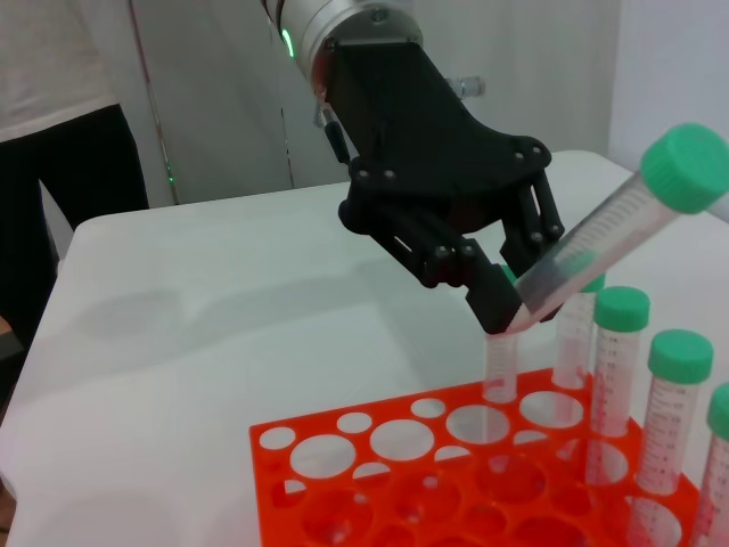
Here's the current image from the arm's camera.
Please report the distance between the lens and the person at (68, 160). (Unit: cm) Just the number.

126.5

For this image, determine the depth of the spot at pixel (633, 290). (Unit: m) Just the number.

0.280

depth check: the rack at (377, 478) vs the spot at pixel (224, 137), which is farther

spot at pixel (224, 137)

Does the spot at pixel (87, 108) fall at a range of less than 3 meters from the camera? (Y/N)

Y

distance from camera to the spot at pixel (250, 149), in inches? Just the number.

80.3

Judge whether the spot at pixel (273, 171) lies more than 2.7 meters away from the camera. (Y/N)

N

